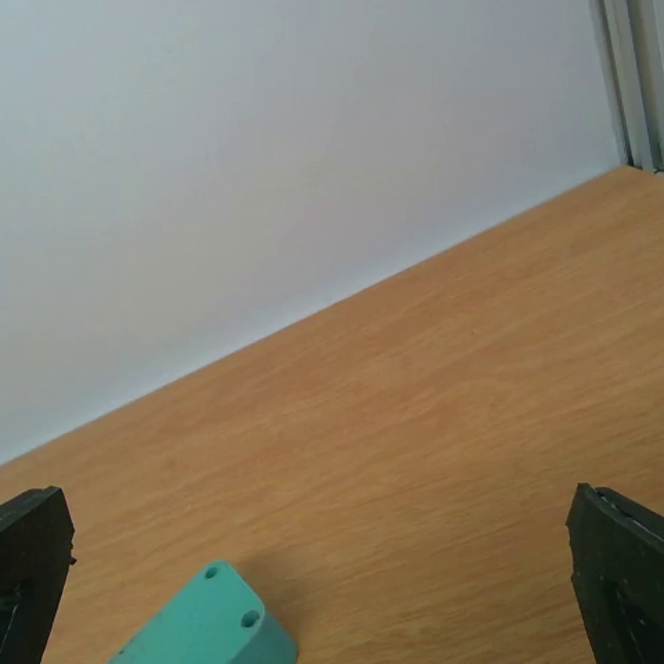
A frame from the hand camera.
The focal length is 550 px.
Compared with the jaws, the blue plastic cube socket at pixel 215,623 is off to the left.
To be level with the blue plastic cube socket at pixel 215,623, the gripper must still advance 7.1 centimeters.
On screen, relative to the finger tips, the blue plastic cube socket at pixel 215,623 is lower.
